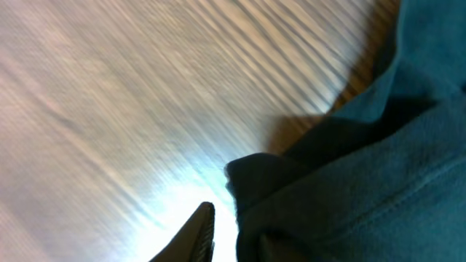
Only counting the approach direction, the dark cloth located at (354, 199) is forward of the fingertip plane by 31 millimeters.
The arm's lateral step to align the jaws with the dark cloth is 69 millimeters to the right.
